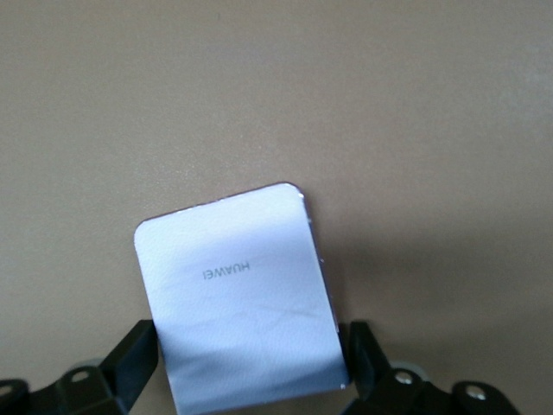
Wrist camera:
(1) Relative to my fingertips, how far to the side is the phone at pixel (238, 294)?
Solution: left: 0.006 metres
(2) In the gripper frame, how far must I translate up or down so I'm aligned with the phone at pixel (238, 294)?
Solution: up: 0.028 metres
